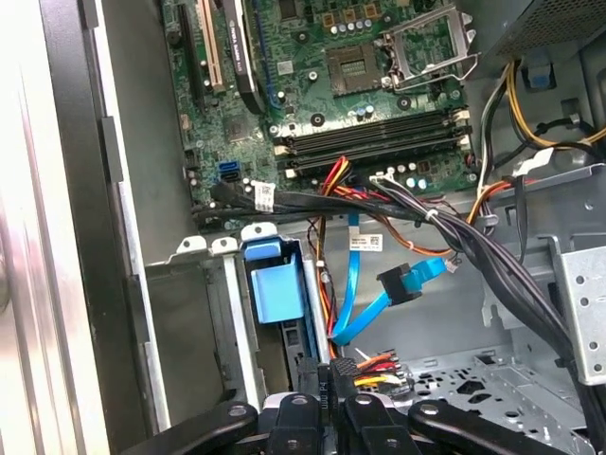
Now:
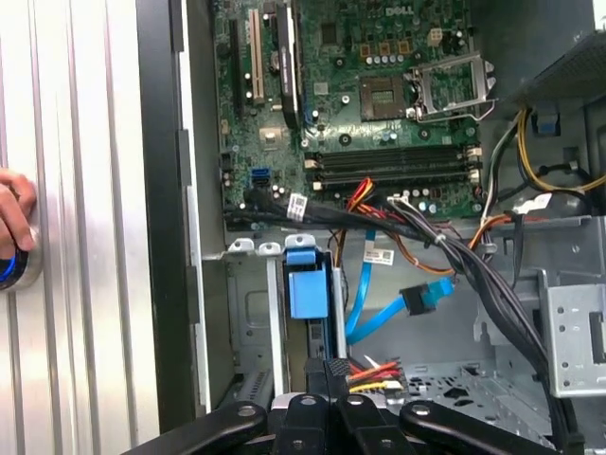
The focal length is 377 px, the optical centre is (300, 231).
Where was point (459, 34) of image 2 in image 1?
out of view
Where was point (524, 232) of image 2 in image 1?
[526, 196]
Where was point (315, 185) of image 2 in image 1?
[288, 172]
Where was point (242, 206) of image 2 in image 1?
[213, 205]
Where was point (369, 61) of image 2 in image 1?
[334, 30]
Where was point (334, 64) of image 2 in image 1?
[297, 40]
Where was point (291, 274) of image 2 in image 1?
[253, 272]
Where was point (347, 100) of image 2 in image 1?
[314, 76]
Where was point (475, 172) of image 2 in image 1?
[465, 137]
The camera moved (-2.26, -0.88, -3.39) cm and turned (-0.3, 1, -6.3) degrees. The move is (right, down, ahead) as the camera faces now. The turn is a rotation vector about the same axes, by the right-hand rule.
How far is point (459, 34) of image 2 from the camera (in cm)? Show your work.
In image 1: out of view, so can't triangulate
Depth by eye ~ 34.6 cm
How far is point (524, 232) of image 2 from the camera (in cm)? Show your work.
In image 1: (526, 196)
Lens distortion: small
With the camera's turn undone = (526, 196) rotated by (0.3, -1, 6.3) degrees = (520, 219)
Parallax in y = 219 - 232 = -13 px
Pixels from centre = 219 - 231 = -12 px
Depth = (focal length * move down - pixels from centre * move ahead) / parallax = (377 * (-0.88) - (-12) * (-3.39)) / (-13) = (-331.76 - 40.68) / (-13) = -372.44 / (-13) = 28.6 cm
